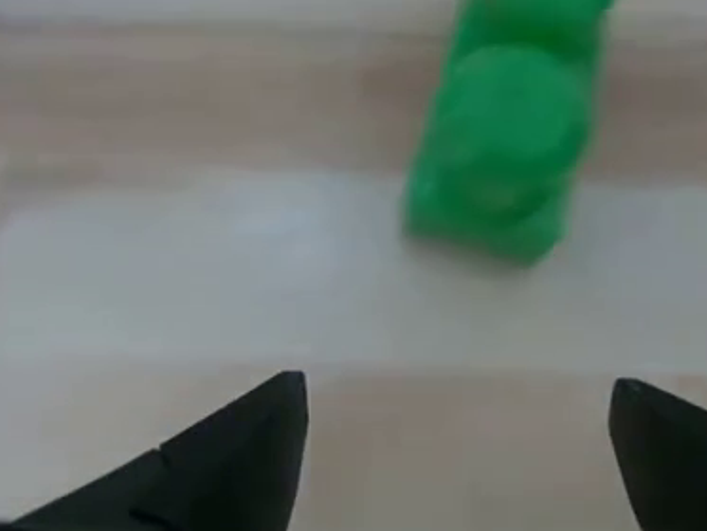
- Does the ray from the fingers go within 0.9 in of the green brick at pixel (510, 126)?
- no
- How much more must the gripper move forward for its fingers to be level with the green brick at pixel (510, 126) (inches)?
- approx. 0.7 in
